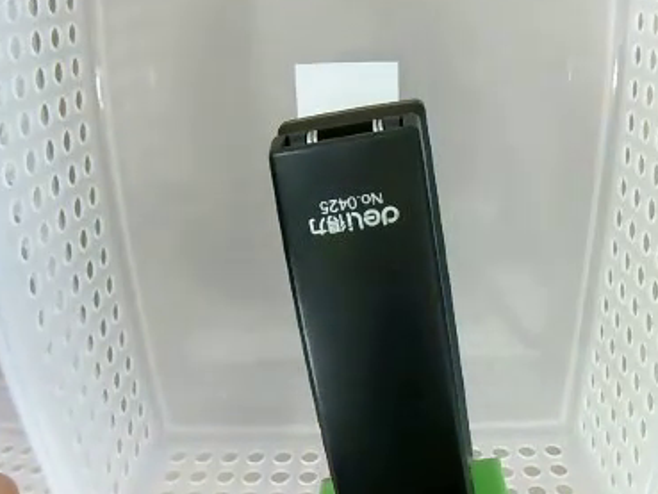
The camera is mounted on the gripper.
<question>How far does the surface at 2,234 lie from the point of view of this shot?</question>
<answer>17.7cm.</answer>
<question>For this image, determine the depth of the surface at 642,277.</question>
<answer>20.4cm.</answer>
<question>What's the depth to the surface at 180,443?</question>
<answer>27.9cm.</answer>
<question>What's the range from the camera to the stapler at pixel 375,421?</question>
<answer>11.5cm.</answer>
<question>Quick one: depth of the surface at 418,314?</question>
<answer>11.1cm.</answer>
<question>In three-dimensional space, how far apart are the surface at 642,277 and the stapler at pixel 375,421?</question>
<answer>13.5cm.</answer>
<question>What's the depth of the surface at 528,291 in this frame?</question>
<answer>24.5cm.</answer>
